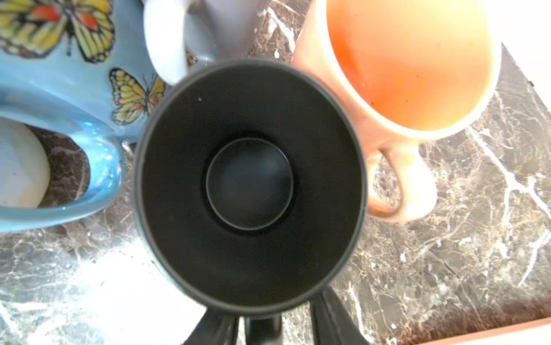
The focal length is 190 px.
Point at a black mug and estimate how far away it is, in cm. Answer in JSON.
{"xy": [215, 153], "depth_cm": 12.5}
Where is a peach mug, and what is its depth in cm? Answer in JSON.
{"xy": [406, 59], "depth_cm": 12.0}
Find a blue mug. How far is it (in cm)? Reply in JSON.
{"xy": [83, 86], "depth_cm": 7.6}
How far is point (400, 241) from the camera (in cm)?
17.9
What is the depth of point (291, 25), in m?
0.174
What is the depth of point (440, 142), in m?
0.193
